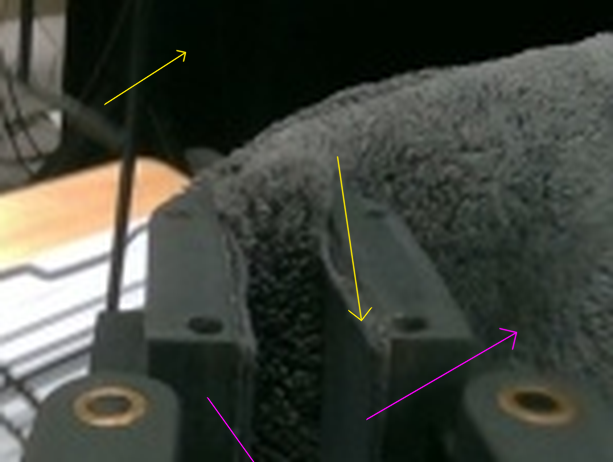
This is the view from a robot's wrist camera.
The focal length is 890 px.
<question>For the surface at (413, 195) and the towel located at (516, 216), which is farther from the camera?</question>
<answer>the towel located at (516, 216)</answer>
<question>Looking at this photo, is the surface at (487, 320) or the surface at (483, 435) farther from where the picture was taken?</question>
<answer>the surface at (487, 320)</answer>
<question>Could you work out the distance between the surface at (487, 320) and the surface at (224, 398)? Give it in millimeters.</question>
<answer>roughly 75 mm</answer>
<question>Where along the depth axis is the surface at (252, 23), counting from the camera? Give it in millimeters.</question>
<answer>roughly 1527 mm</answer>
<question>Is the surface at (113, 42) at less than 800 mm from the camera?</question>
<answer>no</answer>
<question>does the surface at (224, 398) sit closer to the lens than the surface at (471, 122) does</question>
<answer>yes</answer>
